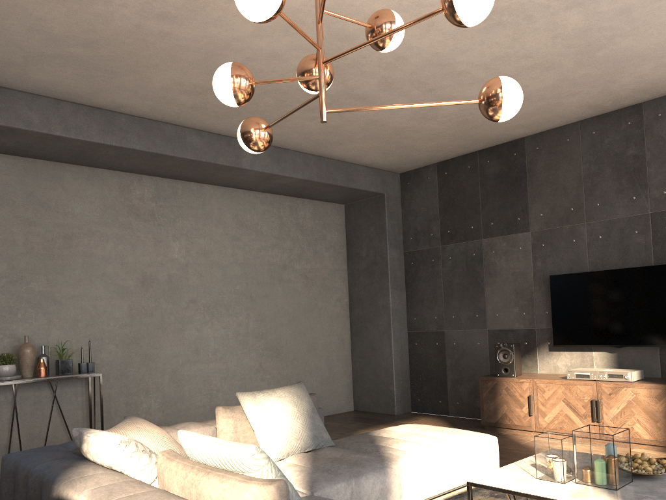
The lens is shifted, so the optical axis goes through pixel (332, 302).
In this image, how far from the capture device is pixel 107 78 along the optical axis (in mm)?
4269

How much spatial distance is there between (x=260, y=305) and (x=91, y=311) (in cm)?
194

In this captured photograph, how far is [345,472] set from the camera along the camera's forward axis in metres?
3.12

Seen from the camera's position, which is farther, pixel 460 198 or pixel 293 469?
pixel 460 198

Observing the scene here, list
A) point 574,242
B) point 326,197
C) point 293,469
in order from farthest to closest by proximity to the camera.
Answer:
point 326,197 → point 574,242 → point 293,469

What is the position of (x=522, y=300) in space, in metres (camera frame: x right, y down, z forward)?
(2.03, -0.02, 6.14)

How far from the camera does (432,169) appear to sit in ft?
23.0

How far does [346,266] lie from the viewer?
7.69 meters

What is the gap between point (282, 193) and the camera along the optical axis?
6.90 metres

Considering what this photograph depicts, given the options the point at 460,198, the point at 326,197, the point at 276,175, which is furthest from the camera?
the point at 326,197

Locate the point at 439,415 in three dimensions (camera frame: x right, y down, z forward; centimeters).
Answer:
(129, 136, 692)

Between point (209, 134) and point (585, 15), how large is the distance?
132 inches

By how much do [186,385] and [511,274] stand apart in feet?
12.0

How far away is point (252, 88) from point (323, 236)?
488 centimetres

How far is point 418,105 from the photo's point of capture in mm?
2528

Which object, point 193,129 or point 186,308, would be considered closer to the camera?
point 193,129

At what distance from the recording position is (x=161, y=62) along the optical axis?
406cm

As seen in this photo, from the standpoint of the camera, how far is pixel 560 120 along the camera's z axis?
5634mm

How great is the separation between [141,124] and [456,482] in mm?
3931

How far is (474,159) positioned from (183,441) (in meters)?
5.35

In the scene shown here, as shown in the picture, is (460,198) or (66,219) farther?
(460,198)

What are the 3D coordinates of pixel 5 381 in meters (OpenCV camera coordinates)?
(-2.63, 0.63, 4.61)

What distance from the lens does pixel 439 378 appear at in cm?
695
